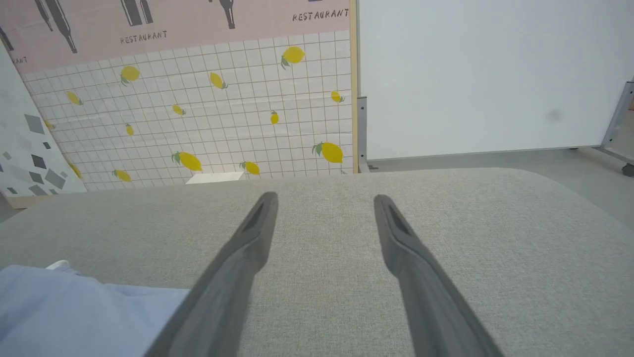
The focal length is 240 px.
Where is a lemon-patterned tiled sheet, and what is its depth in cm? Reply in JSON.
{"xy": [230, 107], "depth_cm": 84.7}
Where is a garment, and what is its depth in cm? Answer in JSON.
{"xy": [71, 315], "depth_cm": 22.4}
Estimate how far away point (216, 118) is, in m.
0.87
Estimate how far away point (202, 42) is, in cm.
75.3
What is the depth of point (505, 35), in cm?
83.7
